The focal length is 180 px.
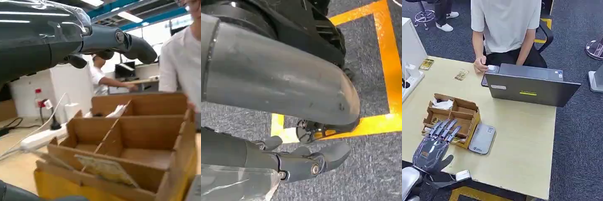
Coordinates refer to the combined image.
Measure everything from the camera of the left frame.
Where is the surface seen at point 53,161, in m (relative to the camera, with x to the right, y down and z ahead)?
(-0.064, 0.084, 0.248)

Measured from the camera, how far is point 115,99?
0.335m

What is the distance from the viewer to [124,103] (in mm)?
324

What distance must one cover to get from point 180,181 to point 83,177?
10.9 cm

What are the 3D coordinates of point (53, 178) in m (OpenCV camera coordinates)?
(-0.064, 0.106, 0.247)

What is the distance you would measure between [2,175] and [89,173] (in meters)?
0.308

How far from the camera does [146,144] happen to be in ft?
0.887

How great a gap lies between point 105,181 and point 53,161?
9.3 cm

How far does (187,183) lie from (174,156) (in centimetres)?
6.0

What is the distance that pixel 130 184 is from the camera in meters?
0.170

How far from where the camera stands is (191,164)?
0.224m

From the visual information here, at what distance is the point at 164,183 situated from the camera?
16.0 centimetres

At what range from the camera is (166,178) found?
163 mm

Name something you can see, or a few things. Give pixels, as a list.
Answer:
- card [104,167]

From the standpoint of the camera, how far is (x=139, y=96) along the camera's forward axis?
0.300 meters
